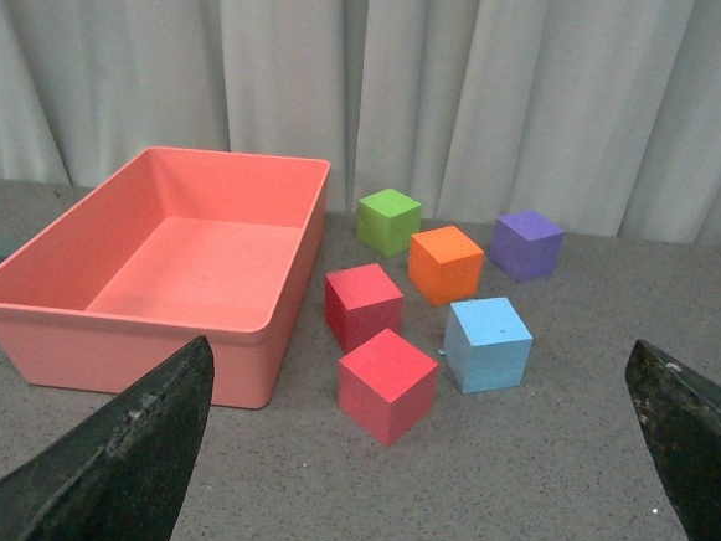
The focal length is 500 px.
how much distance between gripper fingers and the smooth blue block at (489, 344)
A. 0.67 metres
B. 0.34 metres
B.
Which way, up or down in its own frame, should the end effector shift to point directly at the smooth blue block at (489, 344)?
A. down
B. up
A.
